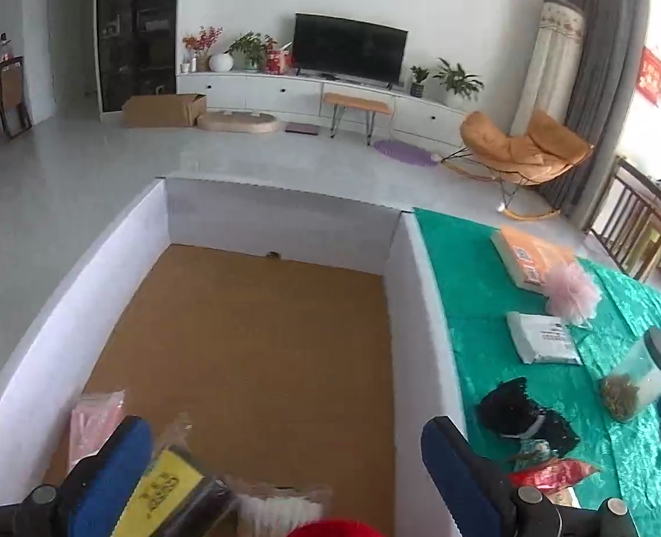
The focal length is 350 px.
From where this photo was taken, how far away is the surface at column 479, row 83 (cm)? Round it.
It's about 256 centimetres away.

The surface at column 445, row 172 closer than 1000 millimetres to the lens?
no

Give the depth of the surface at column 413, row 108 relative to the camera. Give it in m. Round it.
Its depth is about 2.64 metres.

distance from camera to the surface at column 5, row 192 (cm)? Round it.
I'd say 158 centimetres.

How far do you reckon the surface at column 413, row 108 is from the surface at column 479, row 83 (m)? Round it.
Looks like 0.67 metres.

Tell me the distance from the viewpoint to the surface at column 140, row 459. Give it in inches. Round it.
Roughly 3 inches.

